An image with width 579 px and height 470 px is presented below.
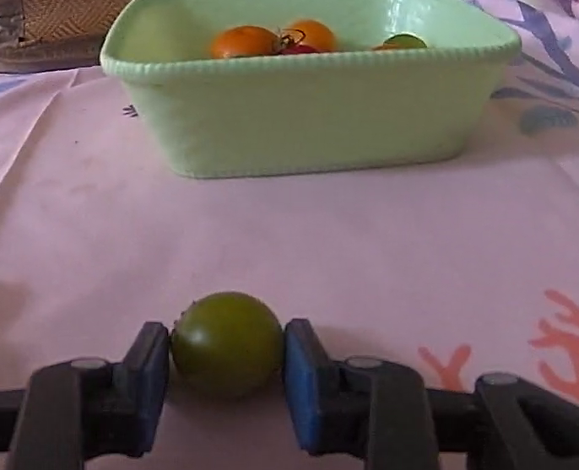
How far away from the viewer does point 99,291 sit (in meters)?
0.196

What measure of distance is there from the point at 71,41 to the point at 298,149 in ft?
0.881

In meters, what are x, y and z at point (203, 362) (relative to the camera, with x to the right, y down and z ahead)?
(-0.018, 0.028, 0.136)

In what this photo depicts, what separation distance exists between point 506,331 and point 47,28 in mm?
442

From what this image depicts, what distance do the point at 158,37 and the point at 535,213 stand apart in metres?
0.224

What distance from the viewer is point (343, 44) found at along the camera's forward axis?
368 mm

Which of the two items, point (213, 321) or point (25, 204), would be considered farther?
point (25, 204)

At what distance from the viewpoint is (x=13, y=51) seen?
437 millimetres

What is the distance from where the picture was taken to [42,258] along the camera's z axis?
211mm

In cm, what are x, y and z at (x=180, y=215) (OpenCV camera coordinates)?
(-4.1, -0.7, 23.4)

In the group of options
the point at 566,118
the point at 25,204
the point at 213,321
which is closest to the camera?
the point at 213,321

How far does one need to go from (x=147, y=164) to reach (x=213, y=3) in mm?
141

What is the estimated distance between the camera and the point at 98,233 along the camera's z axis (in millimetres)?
225

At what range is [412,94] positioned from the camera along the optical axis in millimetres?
232

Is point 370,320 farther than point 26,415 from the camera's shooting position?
Yes

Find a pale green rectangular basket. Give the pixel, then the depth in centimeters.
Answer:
(301, 120), 23.6 centimeters

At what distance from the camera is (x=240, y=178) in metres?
0.255

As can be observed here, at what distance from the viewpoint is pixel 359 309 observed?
18.9 cm

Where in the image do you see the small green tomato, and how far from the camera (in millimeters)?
(226, 343), 135 millimeters
